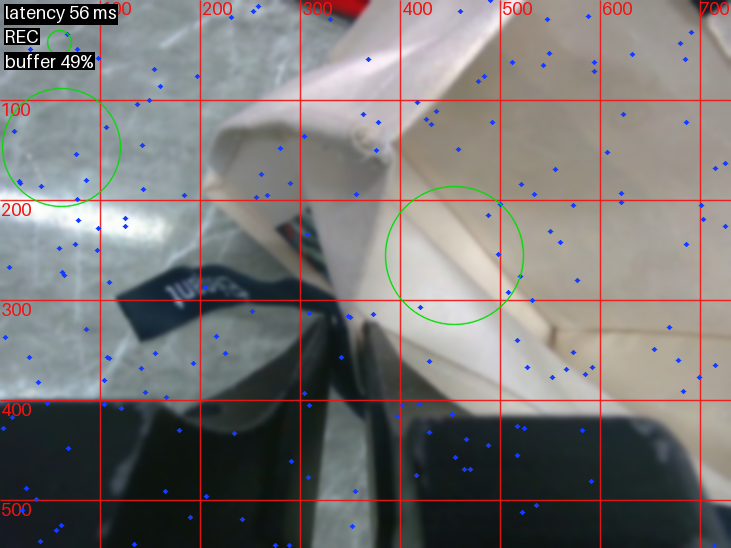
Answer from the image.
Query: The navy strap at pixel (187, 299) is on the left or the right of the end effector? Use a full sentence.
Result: Compared with the jaws, the navy strap at pixel (187, 299) is off to the left.
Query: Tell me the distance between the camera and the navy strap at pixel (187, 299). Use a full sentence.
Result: Along the camera's viewing axis, the navy strap at pixel (187, 299) is 313 millimetres out.
